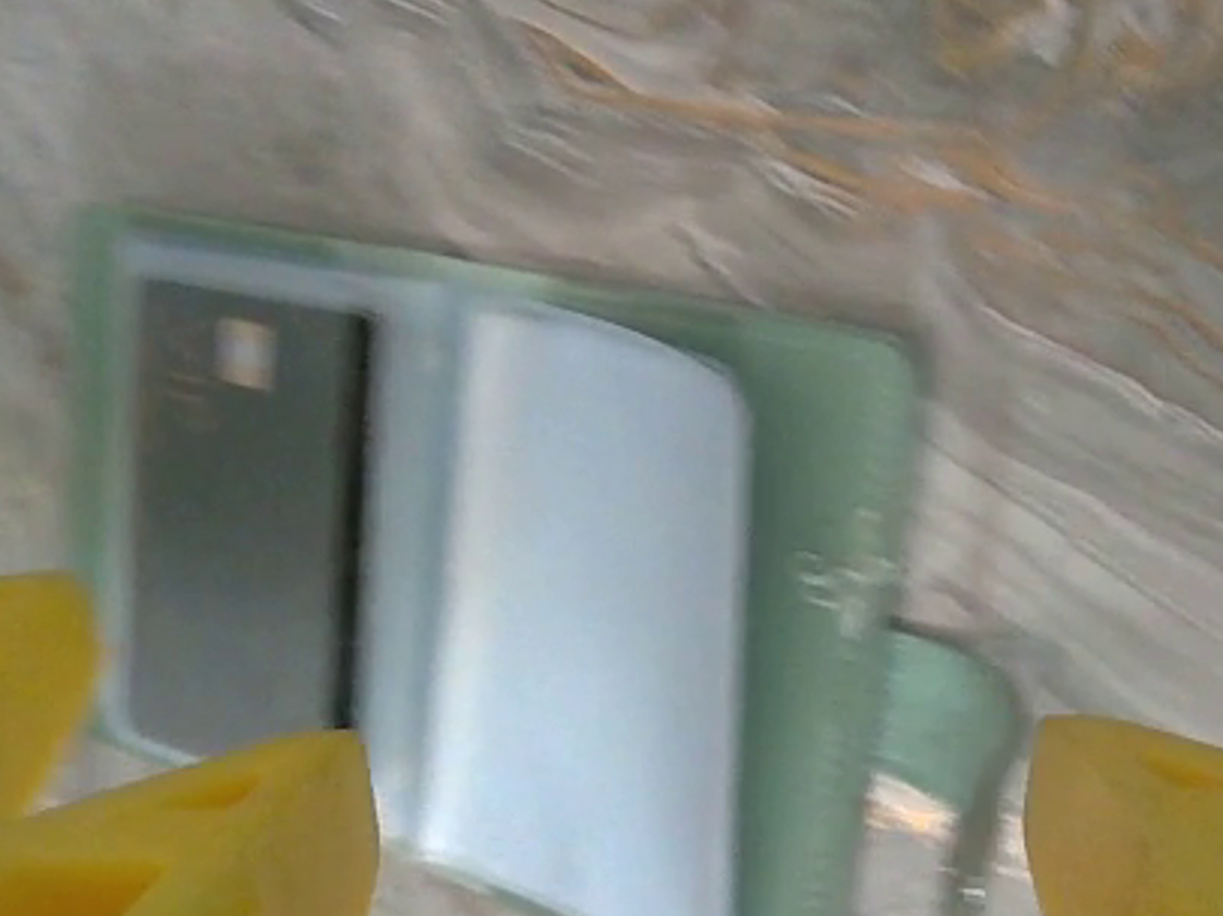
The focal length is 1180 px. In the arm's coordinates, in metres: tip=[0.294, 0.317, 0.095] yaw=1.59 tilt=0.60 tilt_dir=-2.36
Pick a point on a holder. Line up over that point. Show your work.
Holder: at (820, 607)
Where the gripper would land: (936, 576)
Offset right in the picture ≈ -0.016 m
Offset up in the picture ≈ -0.006 m
Picture right, in the arm's axes = (cos(yaw), sin(yaw)) = (cos(1.59), sin(1.59)) = (-0.019, 1.000)
Picture up, in the arm's axes = (-sin(yaw), cos(yaw)) = (-1.000, -0.019)
Move = offset right × picture right + offset up × picture up = -0.016 × (-0.019, 1.000) + (-0.006) × (-1.000, -0.019) = (0.006, -0.016) m
New position = tip + move = (0.294, 0.317) + (0.006, -0.016) = (0.300, 0.301) m
Length of the move = √(0.006² + (-0.016)²) = 0.017 m
Lined up already (within 0.02 m)? 0.017 < 0.02, so yes
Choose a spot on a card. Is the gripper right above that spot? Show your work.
Card: at (248, 516)
Where the gripper would land: (936, 576)
Offset right in the picture ≈ -0.120 m
Offset up in the picture ≈ 0.002 m
Picture right, in the arm's axes = (cos(yaw), sin(yaw)) = (cos(1.59), sin(1.59)) = (-0.019, 1.000)
Picture up, in the arm's axes = (-sin(yaw), cos(yaw)) = (-1.000, -0.019)
Move = offset right × picture right + offset up × picture up = -0.120 × (-0.019, 1.000) + 0.002 × (-1.000, -0.019) = (0.000, -0.120) m
New position = tip + move = (0.294, 0.317) + (0.000, -0.120) = (0.294, 0.197) m
Length of the move = √(0.000² + (-0.120)²) = 0.120 m
Lined up (within 0.02 m)? 0.120 ≥ 0.02, so no
